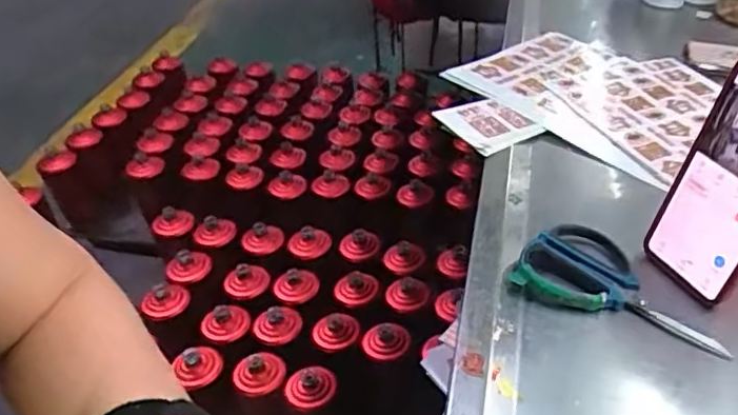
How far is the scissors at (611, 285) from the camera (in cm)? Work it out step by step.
Opposite edges: (505, 277), (721, 345)
True span across the view ≈ 17.4 cm
Span in the image = √((721 - 505)² + (345 - 277)²) = 226 px
Focal length ≈ 630 px
Depth = focal length · true span / span in the image = 630 · 17.4 / 226 = 48.5 cm
